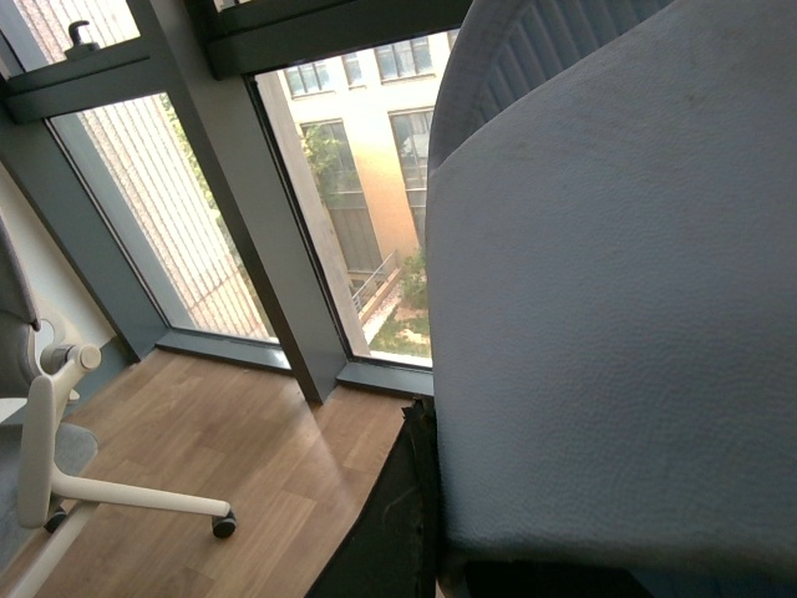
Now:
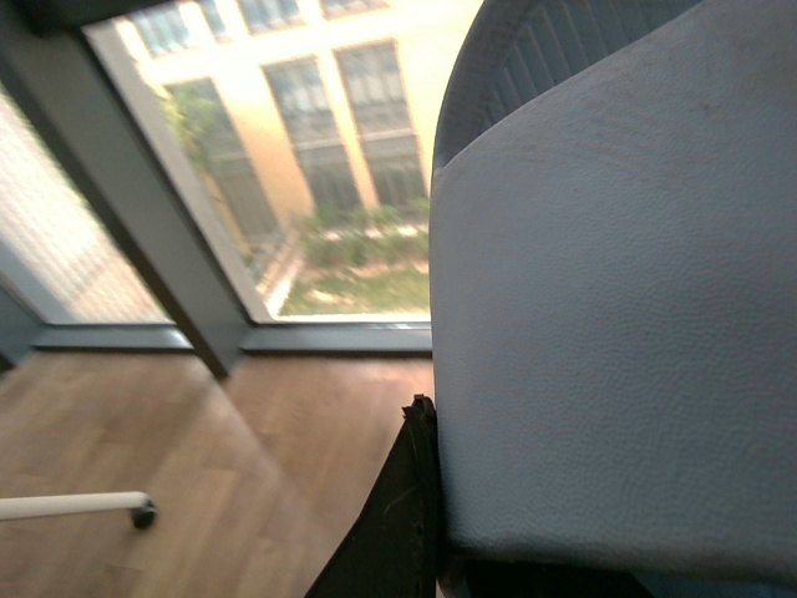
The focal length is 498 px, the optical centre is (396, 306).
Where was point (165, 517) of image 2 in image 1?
[242, 532]
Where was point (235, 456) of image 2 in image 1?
[316, 483]
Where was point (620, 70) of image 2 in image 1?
moved
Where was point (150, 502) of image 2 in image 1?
[231, 514]
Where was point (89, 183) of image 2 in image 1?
[225, 208]
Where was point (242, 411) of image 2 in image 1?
[328, 439]
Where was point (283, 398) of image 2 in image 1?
[369, 433]
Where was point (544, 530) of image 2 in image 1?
on the gripper
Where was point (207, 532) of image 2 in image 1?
[278, 555]
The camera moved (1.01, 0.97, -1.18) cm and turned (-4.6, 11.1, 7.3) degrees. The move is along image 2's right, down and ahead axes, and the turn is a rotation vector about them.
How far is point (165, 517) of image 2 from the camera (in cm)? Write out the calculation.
Same point in image 1: (242, 532)
Lens distortion: small
Without the rotation = (242, 532) rotated by (4.6, -11.1, -7.3) degrees = (166, 525)
Disparity in y = 525 - 517 = 8 px, too small to triangulate
Depth by eye ≈ 103.3 cm
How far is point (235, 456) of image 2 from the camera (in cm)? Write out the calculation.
Same point in image 1: (316, 483)
Lens distortion: small
Without the rotation = (316, 483) rotated by (4.6, -11.1, -7.3) degrees = (238, 461)
Disparity in y = 461 - 456 = 5 px, too small to triangulate
Depth by eye ≈ 110.4 cm
